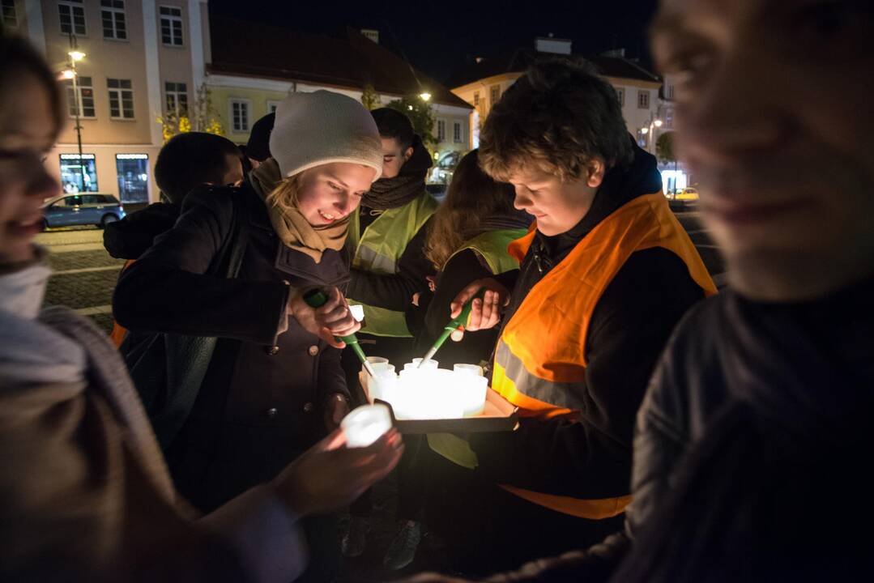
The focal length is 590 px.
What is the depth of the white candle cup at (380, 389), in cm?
217.2
